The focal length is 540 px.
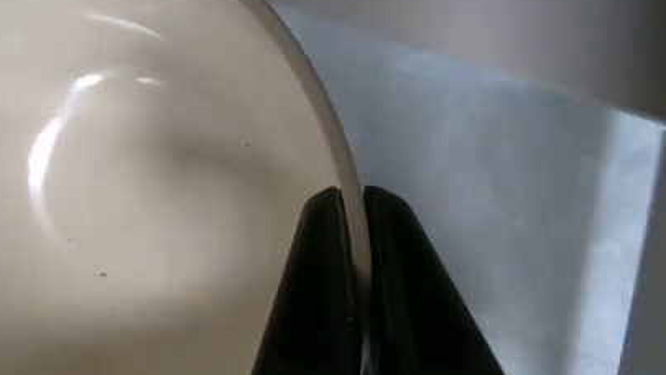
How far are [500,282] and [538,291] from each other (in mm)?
45

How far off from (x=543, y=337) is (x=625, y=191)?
0.19 metres

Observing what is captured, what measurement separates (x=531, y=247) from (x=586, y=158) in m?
0.12

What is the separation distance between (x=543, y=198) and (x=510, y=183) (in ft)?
0.13

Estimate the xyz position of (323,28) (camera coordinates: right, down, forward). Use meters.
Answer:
(-0.012, -0.181, 0.627)

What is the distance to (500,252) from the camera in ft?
2.07

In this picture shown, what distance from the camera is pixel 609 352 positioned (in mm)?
625

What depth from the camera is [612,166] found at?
618 millimetres

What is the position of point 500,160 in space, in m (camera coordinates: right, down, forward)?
(0.190, -0.030, 0.626)

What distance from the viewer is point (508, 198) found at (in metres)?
0.63

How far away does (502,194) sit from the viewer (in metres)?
0.63

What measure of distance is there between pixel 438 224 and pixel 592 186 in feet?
0.58

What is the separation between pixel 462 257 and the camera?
0.63m

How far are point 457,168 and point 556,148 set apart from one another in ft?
0.37

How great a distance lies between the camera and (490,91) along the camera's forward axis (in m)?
0.62

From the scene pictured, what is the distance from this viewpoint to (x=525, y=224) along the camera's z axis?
0.63 metres

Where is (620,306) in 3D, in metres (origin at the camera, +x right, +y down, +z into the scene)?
(0.330, 0.137, 0.623)

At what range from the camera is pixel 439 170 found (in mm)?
630
